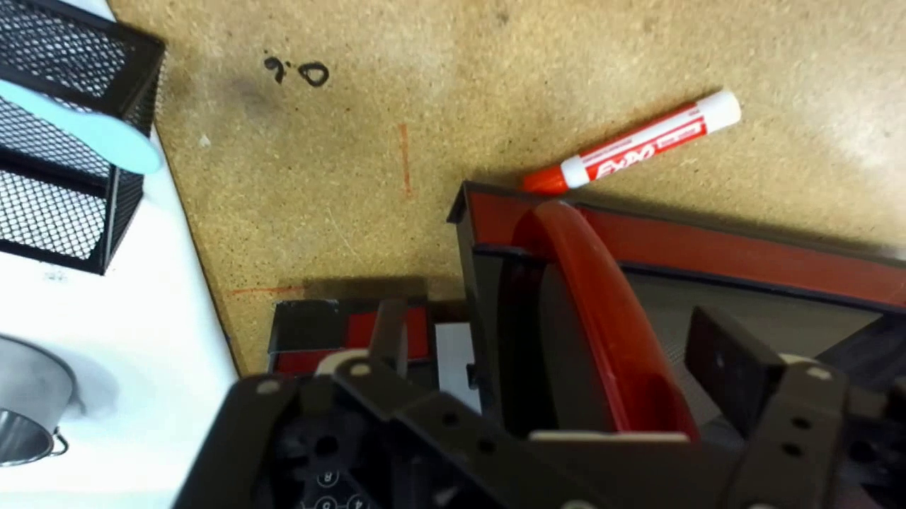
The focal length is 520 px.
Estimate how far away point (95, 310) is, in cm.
36.3
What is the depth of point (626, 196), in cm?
33.1
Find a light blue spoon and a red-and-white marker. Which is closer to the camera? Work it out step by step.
Light blue spoon: at (102, 131), depth ≈ 19.5 cm
Red-and-white marker: at (703, 117), depth ≈ 27.2 cm
Comparison: 19.5 < 27.2
Answer: light blue spoon
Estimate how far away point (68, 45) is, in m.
0.211
